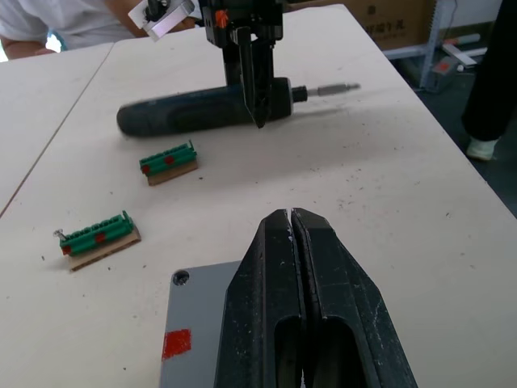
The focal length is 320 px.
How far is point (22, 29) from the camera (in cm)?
87.1
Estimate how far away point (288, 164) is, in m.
0.27
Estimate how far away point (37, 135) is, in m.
0.37
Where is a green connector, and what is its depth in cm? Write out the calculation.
Position in the image: (153, 165)
Endpoints: (141, 170), (194, 149)
Size in the image = √((194 − 141)² + (170 − 149)²) = 57 px
Physical size ≈ 4.9 cm
Distance from the camera = focal length × physical size ÷ size in the image = 320 × 4.9 ÷ 57 = 27.5 cm
